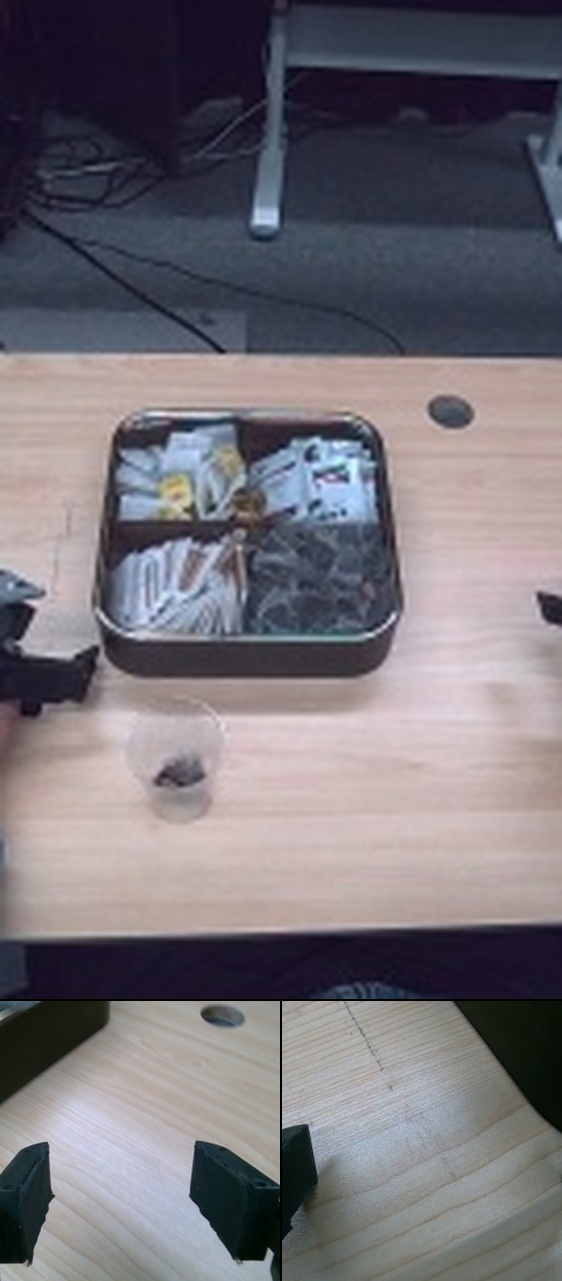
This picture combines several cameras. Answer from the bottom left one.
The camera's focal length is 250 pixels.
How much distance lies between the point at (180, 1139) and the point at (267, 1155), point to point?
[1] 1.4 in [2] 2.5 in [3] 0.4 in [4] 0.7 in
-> [2]
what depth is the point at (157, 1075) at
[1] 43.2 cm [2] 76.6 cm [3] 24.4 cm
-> [3]
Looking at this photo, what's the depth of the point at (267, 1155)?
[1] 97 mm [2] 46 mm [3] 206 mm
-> [3]
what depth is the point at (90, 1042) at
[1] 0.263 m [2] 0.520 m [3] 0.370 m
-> [1]
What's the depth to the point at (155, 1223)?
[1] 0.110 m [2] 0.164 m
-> [2]
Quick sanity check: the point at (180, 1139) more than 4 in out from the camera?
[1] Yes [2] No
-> [1]
